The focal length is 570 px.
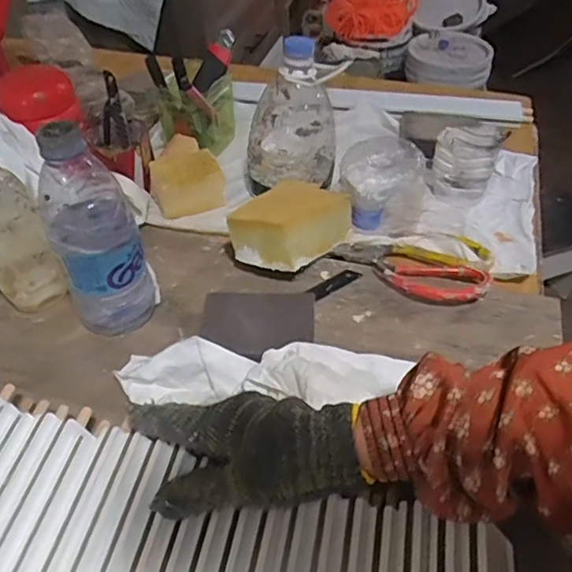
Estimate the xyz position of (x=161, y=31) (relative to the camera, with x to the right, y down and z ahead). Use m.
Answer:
(-0.278, -0.568, 1.263)

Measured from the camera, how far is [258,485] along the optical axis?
0.326 meters

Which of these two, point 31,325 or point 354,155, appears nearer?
point 31,325

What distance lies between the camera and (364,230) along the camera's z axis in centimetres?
61.3

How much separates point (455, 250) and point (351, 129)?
279 mm

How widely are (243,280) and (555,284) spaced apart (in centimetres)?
131.1

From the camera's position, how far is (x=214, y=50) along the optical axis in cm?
69.1

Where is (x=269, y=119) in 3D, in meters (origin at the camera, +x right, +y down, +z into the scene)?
(-0.019, -0.192, 0.653)

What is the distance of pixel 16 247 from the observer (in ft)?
1.582

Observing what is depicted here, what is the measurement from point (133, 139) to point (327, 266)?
279mm

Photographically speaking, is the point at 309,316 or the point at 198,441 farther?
the point at 309,316

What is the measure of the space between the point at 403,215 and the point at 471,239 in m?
0.083

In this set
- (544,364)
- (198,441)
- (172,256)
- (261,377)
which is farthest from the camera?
(172,256)

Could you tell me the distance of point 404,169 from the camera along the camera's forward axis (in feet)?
1.877

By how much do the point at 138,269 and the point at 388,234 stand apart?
27.5cm

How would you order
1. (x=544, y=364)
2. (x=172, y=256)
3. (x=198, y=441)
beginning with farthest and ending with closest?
(x=172, y=256), (x=198, y=441), (x=544, y=364)

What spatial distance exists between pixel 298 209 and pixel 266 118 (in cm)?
17.2

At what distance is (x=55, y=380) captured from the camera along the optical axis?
0.487 metres

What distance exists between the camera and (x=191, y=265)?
572 millimetres

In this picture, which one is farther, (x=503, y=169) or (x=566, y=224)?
(x=566, y=224)

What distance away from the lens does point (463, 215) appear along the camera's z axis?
627 mm

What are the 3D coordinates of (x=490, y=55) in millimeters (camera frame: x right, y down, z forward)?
(673, -759, 1867)

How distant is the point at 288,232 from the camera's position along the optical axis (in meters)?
0.524
